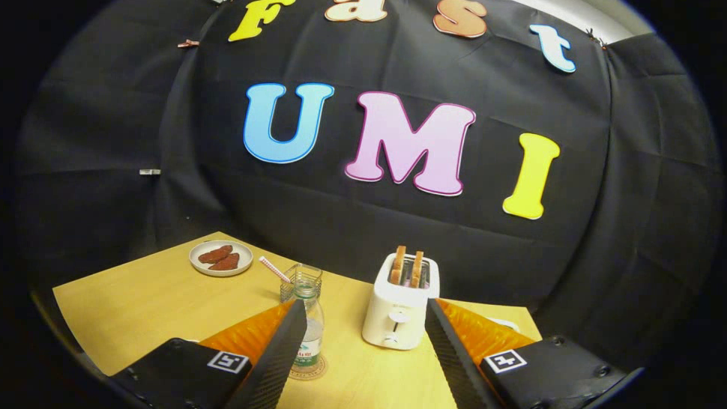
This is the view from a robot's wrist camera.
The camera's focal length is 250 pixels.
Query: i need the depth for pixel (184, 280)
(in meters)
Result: 0.494
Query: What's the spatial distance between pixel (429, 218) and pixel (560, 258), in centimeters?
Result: 51.7
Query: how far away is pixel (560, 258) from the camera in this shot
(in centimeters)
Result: 62.1
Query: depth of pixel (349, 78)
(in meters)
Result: 0.658
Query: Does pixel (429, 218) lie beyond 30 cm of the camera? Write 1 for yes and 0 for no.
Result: 1
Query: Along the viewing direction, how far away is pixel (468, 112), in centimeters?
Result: 60.3
